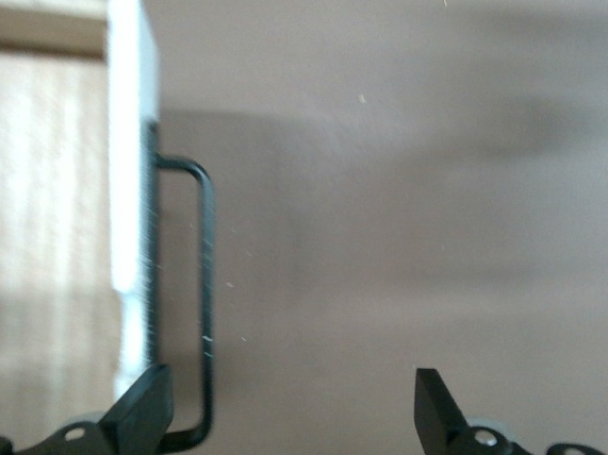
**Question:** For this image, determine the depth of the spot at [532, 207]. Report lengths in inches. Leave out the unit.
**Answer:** 16.8

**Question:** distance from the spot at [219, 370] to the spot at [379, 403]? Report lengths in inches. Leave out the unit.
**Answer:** 6.4

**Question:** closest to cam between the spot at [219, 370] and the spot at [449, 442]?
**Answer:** spot at [449, 442]

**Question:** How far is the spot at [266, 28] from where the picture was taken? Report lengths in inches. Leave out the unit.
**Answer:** 14.9

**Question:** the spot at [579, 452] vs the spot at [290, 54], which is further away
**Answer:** spot at [290, 54]

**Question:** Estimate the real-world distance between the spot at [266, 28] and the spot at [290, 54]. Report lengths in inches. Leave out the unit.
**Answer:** 1.2

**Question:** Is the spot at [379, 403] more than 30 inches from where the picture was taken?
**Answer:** No.

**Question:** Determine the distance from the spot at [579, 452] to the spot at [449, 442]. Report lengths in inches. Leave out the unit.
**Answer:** 1.2

